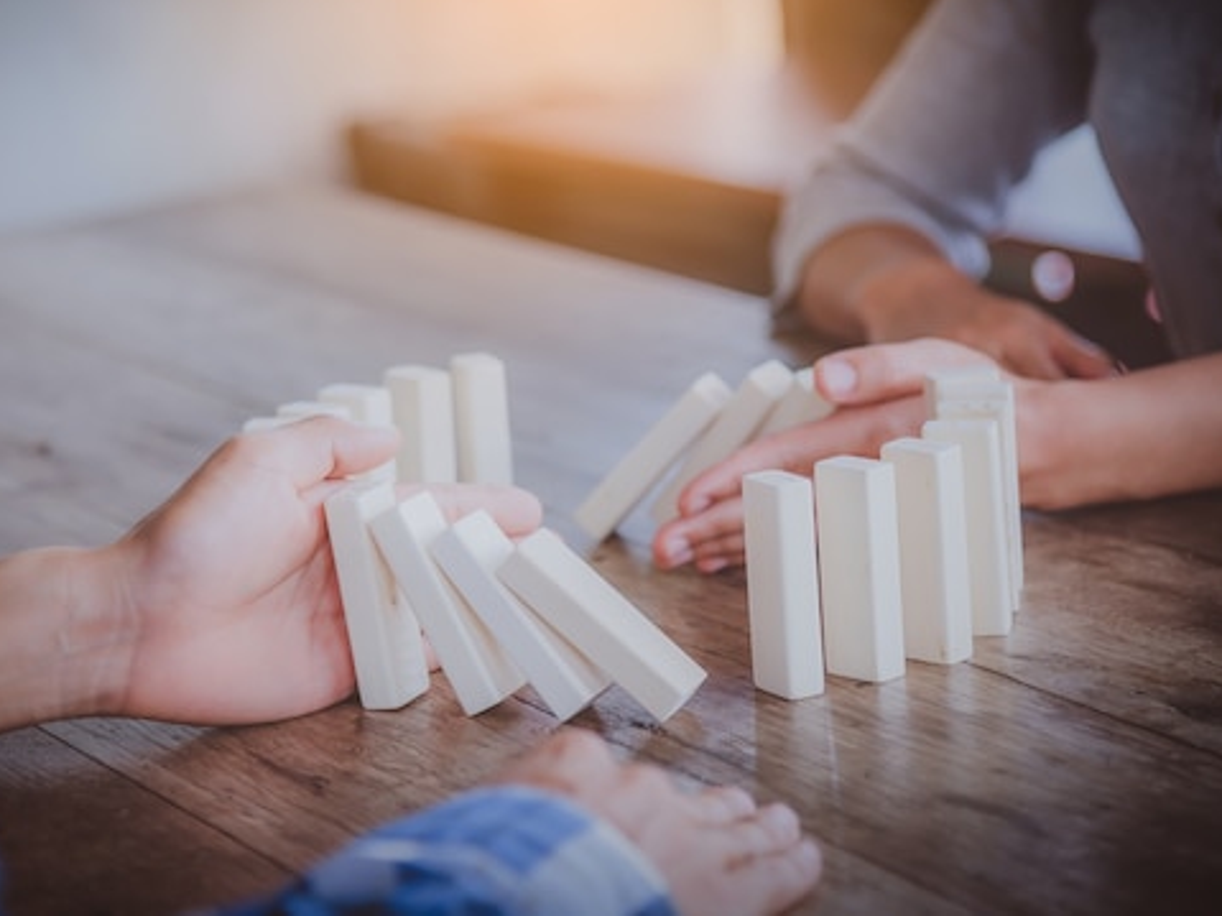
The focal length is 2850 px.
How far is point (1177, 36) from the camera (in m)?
1.192
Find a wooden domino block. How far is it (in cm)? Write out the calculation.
Position in the image: (784, 585)
Endpoints: (776, 473), (792, 697)
Size in the image = √((792 − 776)² + (697 − 473)²) = 225 px
Actual size ≈ 7.3 cm
Depth = focal length × actual size ÷ size in the image = 2850 × 7.3 ÷ 225 = 92.5 cm
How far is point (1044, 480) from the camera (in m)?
1.051
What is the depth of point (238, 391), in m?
1.287
